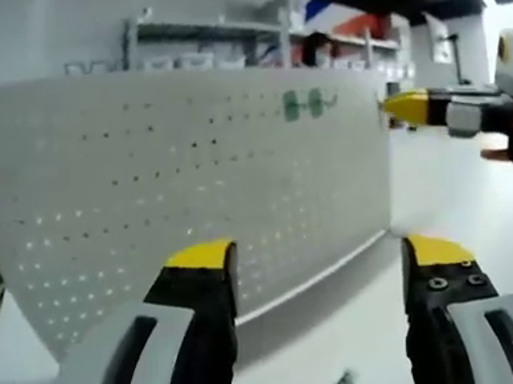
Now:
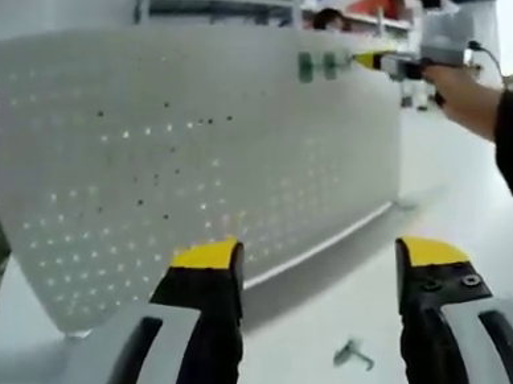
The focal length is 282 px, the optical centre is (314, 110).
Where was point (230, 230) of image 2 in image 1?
hidden
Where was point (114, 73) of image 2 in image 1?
[100, 118]
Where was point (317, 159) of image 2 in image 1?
[308, 194]
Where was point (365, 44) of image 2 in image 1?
[352, 78]
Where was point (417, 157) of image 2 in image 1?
[408, 181]
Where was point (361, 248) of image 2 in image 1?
[354, 280]
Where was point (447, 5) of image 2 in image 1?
[433, 23]
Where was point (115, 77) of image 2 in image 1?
[101, 122]
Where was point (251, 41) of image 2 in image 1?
[237, 81]
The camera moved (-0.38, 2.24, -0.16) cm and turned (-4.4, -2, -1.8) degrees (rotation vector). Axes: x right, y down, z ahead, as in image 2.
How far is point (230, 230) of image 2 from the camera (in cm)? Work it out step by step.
Match in image 1: hidden, so can't triangulate
Estimated depth: about 33.9 cm
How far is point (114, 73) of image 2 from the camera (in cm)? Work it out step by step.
Match in image 1: (100, 118)
Lens distortion: too large to triangulate
Estimated depth: about 23.6 cm
